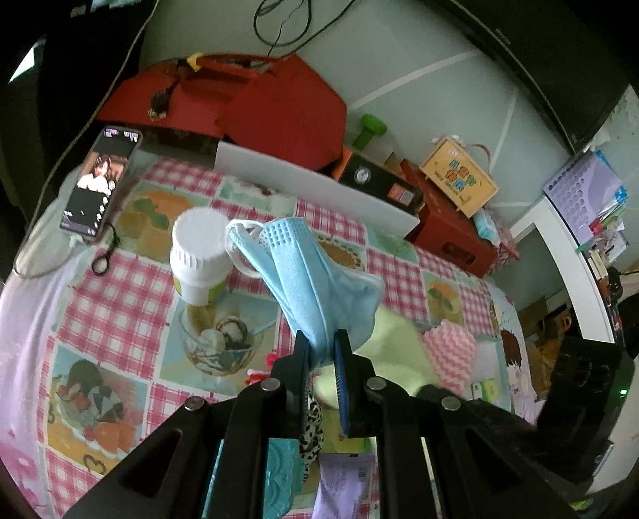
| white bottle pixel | [200, 256] |
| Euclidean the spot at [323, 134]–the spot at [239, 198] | 7.0 inches. |
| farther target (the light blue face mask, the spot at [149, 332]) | The spot at [149, 332]. |
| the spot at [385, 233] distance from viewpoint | 17.1 inches. |
